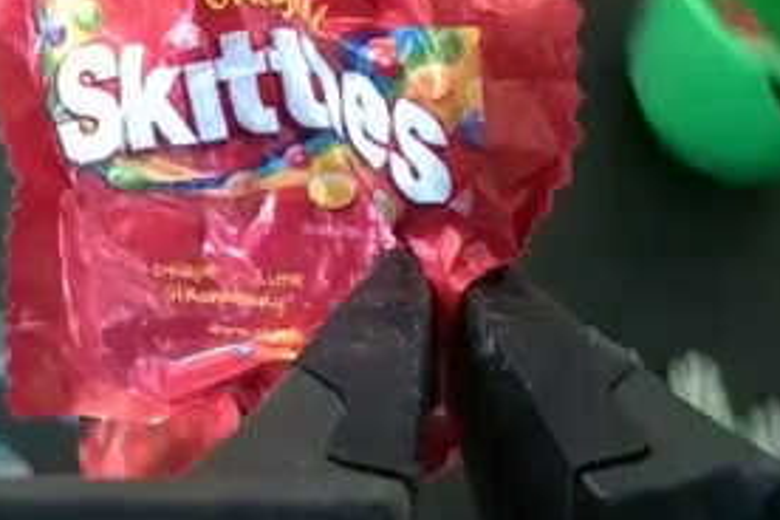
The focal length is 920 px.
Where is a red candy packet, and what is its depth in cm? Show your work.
Pixel: (278, 114)
Endpoints: (18, 179), (558, 189)
Span in the image = sqrt((558 - 18)**2 + (189 - 179)**2) = 540 px
True span ~ 7.1 cm
Depth = focal length * true span / span in the image = 920 * 7.1 / 540 = 12.1 cm
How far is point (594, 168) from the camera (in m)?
0.513
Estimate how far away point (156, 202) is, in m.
0.119
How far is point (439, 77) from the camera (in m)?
0.108
